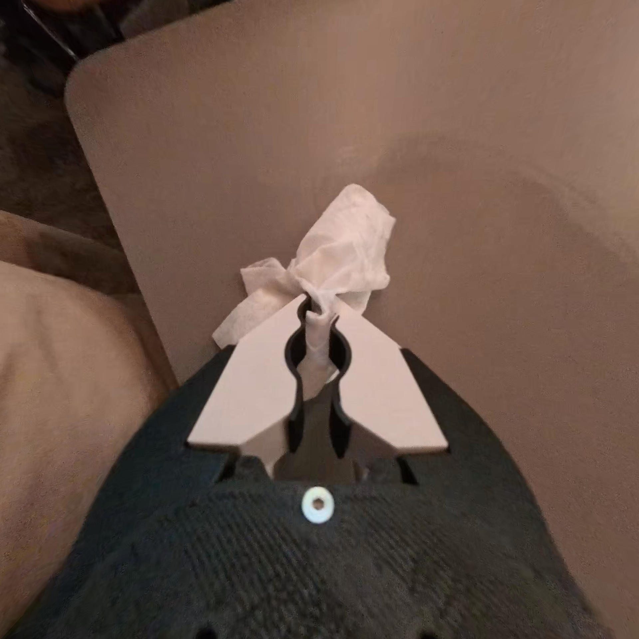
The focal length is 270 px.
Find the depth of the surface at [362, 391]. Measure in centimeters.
7.8 centimetres
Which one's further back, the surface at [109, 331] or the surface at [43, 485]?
the surface at [109, 331]
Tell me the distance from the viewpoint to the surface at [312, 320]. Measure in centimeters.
12.2 centimetres
